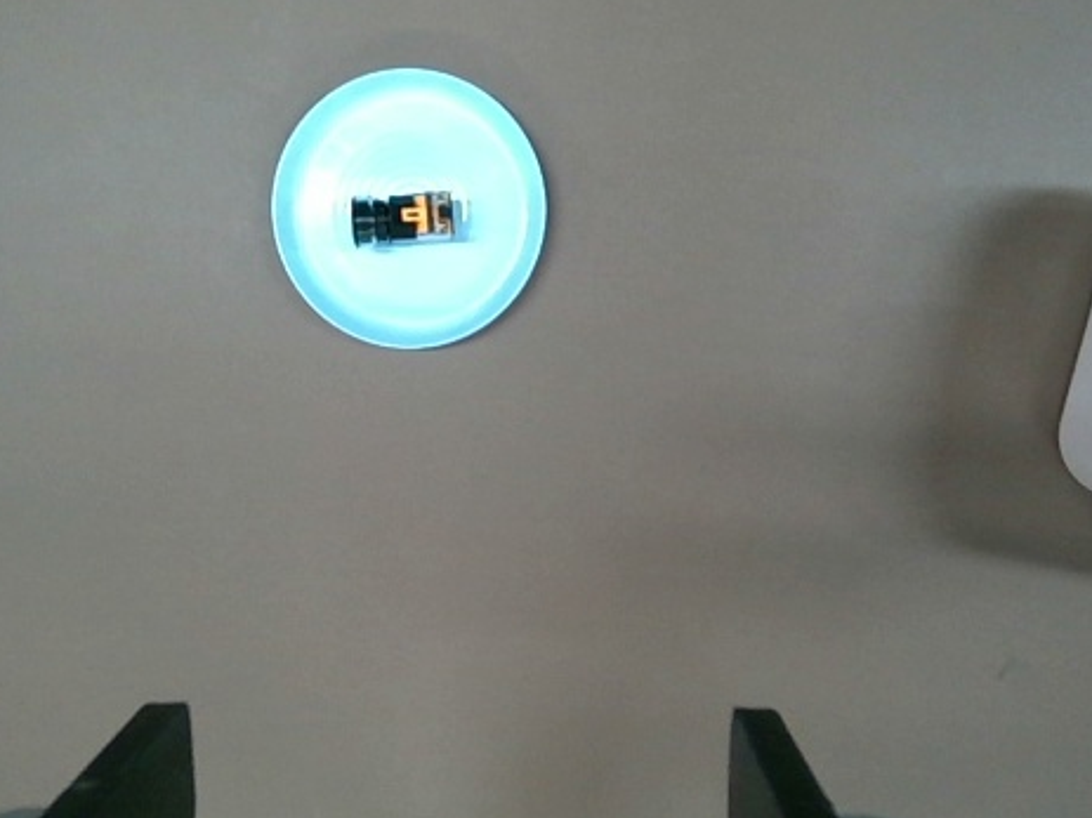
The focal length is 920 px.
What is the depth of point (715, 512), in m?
0.65
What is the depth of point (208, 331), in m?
0.65
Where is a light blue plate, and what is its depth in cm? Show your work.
Position in the image: (399, 130)
Edge pixels: (311, 110), (506, 305)
Apparent span = √((506 − 311)² + (305 − 110)²) = 276 px
True span ≈ 18.3 cm
Depth = focal length × true span / apparent span = 920 × 18.3 / 276 = 61.0 cm
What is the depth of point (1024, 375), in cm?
63.1
